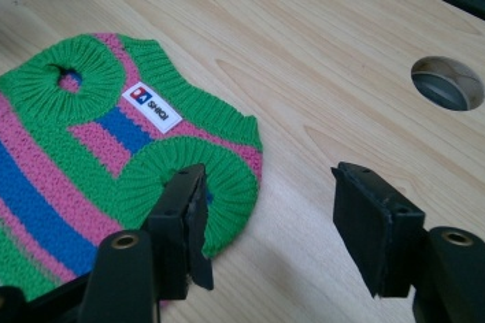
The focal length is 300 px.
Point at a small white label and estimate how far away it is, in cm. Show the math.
Pixel: (143, 97)
Edges: (143, 116), (161, 97)
Size in the image = sqrt((161 - 143)^2 + (116 - 97)^2) = 26 px
Real size ≈ 1.6 cm
Distance from the camera = focal length * real size / size in the image = 300 * 1.6 / 26 = 18.5 cm
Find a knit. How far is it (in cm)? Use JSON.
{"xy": [67, 160], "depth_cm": 15.6}
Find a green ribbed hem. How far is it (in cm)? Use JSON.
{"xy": [213, 115], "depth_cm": 17.6}
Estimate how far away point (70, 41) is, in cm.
18.7
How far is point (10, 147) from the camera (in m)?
0.16
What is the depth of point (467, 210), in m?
0.16
